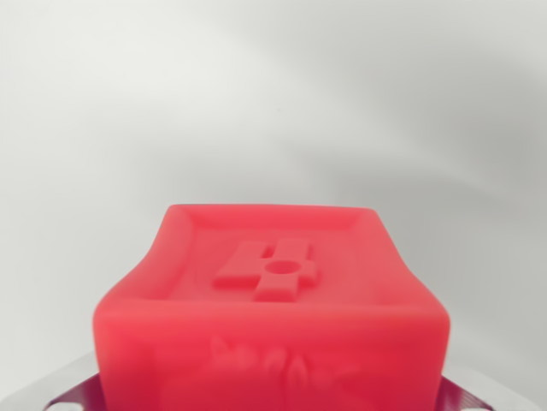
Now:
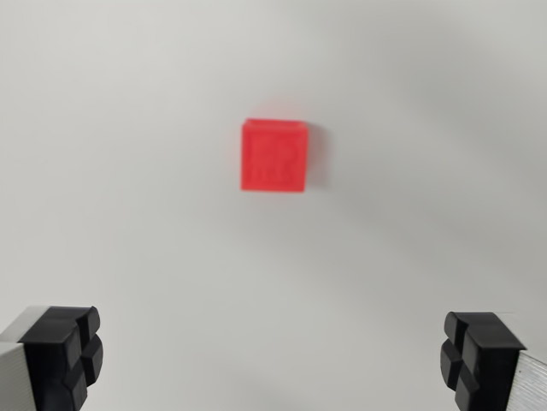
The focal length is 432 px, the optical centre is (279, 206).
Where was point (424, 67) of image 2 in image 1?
out of view
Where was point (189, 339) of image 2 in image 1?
out of view
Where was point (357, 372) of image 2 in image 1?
out of view
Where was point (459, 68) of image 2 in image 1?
out of view
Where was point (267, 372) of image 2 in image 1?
out of view
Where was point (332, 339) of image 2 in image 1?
out of view
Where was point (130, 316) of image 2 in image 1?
out of view
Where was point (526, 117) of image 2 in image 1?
out of view
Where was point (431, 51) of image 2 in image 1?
out of view
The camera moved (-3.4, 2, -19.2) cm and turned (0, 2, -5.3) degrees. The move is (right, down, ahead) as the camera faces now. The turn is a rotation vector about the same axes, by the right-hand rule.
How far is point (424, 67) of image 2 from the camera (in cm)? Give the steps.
In image 1: out of view, so can't triangulate
Depth ≈ 38.9 cm
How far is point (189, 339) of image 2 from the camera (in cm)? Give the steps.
In image 1: out of view, so can't triangulate
Depth ≈ 46.9 cm
